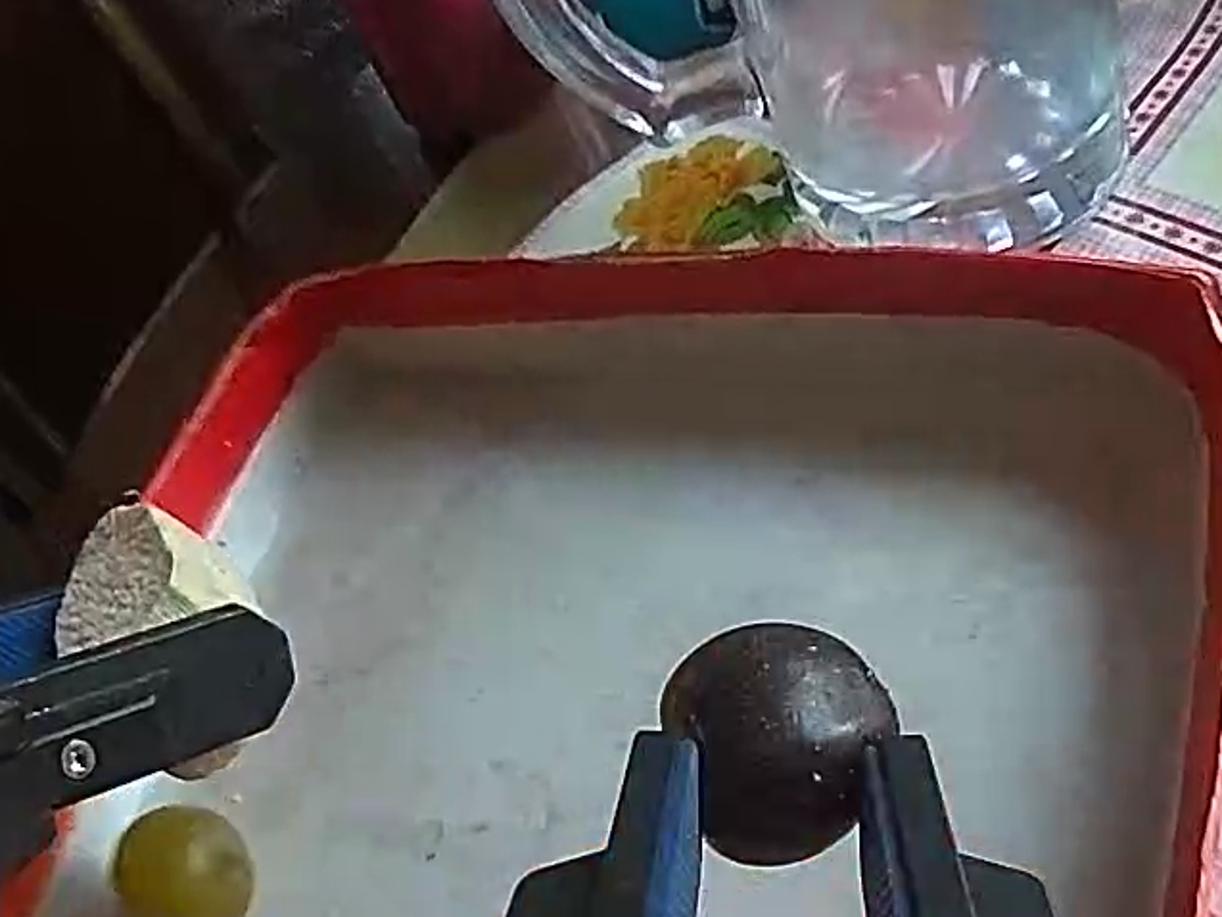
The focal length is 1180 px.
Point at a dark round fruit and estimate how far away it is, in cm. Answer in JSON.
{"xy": [775, 705], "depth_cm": 12.4}
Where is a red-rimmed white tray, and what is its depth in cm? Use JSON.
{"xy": [499, 488], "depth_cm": 23.5}
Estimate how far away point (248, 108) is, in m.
0.597
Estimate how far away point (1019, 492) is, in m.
0.199
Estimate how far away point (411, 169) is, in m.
0.408
